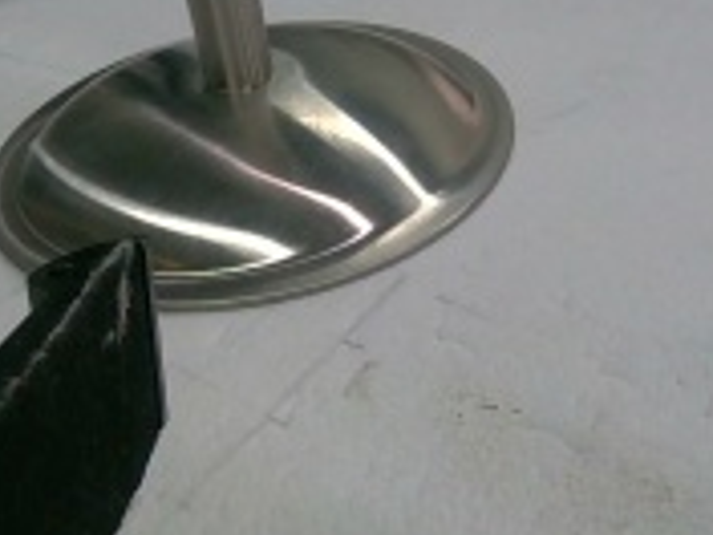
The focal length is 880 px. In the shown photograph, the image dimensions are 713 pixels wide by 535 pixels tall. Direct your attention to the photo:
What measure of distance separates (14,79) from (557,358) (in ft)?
0.721

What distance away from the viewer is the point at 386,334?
0.605 feet

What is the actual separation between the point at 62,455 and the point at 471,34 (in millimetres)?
248

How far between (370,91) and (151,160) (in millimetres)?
64

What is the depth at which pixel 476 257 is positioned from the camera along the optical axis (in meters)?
0.200

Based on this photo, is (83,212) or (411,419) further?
(83,212)

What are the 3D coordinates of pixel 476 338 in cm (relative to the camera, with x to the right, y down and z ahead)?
(2.5, 1.4, 18.0)

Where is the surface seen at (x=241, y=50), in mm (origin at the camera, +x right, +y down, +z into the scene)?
(-31, -59, 239)

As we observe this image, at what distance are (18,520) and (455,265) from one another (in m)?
0.144

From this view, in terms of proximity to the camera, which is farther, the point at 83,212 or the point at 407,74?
the point at 407,74

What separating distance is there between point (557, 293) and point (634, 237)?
0.027m

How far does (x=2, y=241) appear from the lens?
0.224 meters

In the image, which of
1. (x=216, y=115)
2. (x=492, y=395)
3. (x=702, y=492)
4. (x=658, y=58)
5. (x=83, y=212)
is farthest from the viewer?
(x=658, y=58)

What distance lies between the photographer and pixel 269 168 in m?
0.225

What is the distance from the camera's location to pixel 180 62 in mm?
281

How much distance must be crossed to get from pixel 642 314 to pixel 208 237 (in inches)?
3.92

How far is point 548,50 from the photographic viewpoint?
278 mm

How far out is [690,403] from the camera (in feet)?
0.526

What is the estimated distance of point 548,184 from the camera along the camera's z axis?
0.220 meters

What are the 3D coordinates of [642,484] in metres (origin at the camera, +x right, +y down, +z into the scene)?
(0.048, 0.037, 0.148)

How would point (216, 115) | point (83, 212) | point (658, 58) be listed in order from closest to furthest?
point (83, 212)
point (216, 115)
point (658, 58)

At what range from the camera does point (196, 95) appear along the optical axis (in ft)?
0.842

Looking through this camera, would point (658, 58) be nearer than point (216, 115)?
No
